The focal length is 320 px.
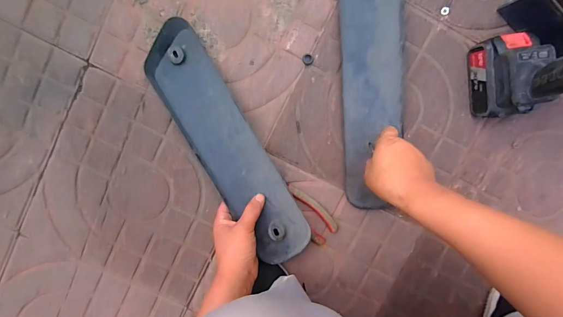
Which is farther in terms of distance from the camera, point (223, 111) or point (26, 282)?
point (26, 282)

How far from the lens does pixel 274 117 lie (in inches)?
19.46

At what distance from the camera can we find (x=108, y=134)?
19.30 inches

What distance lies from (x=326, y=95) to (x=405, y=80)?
0.12 meters

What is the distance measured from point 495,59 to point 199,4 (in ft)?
1.42

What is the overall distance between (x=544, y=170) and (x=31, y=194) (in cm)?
82.8

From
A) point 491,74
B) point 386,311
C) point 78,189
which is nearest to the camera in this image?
point 491,74

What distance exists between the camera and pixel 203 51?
0.48 meters

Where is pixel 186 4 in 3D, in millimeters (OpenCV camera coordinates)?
(-141, -229, 470)

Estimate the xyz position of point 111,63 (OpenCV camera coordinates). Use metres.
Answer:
(-0.258, -0.144, 0.478)

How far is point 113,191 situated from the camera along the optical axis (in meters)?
0.50

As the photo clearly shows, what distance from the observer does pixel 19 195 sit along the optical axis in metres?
0.49

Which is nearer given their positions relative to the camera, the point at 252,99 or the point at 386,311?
the point at 252,99

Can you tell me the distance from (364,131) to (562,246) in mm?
284

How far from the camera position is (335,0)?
47.5 centimetres

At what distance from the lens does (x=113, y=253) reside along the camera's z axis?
20.29 inches

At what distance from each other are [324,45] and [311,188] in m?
0.23

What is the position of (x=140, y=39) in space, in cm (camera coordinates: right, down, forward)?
(-21.2, -17.9, 47.5)

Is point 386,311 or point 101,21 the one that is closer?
point 101,21

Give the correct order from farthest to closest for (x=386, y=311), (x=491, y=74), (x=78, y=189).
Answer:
(x=386, y=311), (x=78, y=189), (x=491, y=74)

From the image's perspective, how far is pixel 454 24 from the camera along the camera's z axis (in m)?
0.49

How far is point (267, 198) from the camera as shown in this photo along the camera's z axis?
0.47 metres

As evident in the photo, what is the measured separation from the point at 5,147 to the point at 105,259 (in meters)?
0.23
